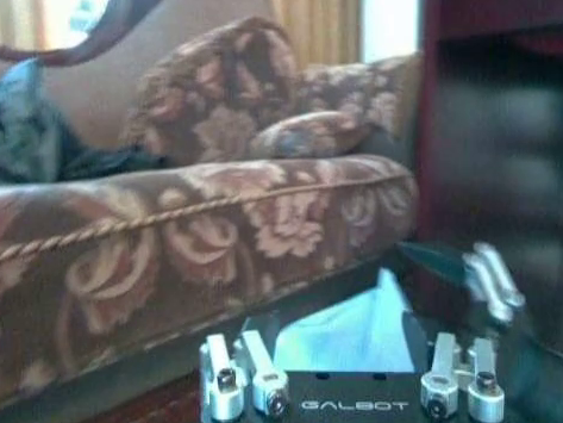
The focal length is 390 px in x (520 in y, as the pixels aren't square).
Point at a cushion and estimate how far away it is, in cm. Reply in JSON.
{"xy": [319, 135], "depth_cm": 120.4}
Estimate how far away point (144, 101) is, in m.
1.276
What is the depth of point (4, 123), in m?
0.909
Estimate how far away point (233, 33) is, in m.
1.537
